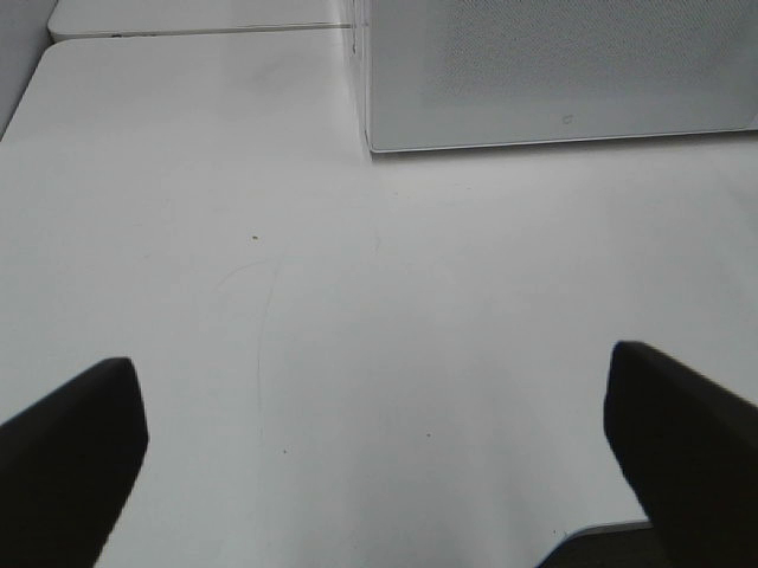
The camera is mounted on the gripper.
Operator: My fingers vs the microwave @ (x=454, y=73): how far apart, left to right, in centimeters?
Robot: right by 6.8 centimeters
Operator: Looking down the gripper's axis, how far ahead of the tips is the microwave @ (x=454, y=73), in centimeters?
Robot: 39.2 centimeters
